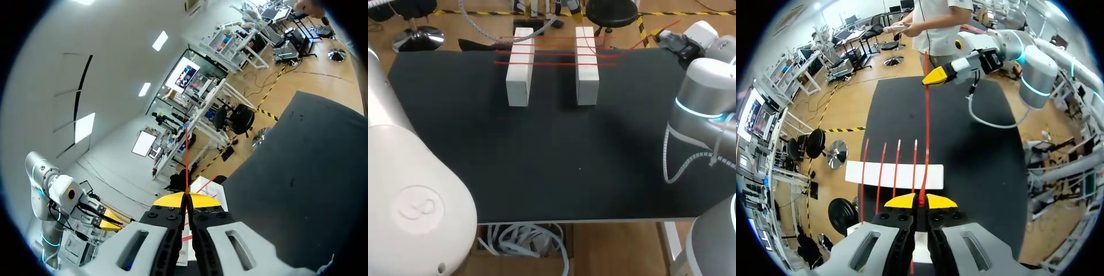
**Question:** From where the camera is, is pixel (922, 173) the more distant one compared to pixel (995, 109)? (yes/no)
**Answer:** No

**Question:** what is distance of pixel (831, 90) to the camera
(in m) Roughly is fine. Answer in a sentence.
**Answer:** It's 1.7m away.

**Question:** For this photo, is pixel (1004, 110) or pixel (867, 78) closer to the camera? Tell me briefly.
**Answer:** Pixel (1004, 110), by the look of it.

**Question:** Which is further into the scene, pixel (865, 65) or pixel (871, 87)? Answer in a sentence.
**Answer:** Pixel (865, 65) is further away.

